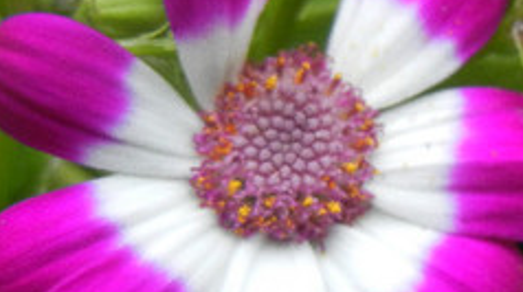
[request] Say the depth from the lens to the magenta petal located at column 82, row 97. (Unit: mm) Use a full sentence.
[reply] The magenta petal located at column 82, row 97 sits 147 mm from the camera.
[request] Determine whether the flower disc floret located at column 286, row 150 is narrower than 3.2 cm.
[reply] Yes
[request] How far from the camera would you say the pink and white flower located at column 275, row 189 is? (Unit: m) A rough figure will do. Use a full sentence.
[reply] Relative to the camera, the pink and white flower located at column 275, row 189 sits at a depth of 0.16 m.
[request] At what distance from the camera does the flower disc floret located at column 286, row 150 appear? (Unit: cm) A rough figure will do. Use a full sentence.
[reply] The flower disc floret located at column 286, row 150 appears at a camera distance of 16 cm.
